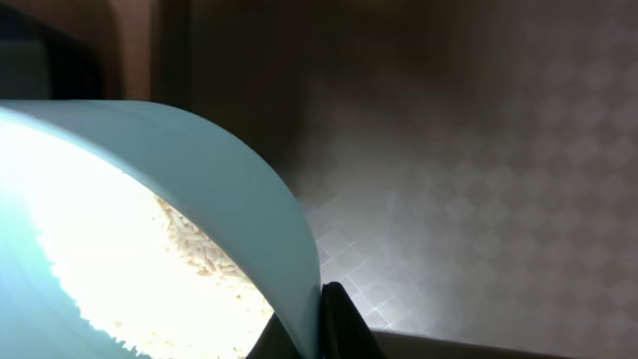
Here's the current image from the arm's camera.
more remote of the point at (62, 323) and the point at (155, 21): The point at (155, 21)
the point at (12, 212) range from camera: 4.2 in
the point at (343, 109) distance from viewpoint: 7.1 in
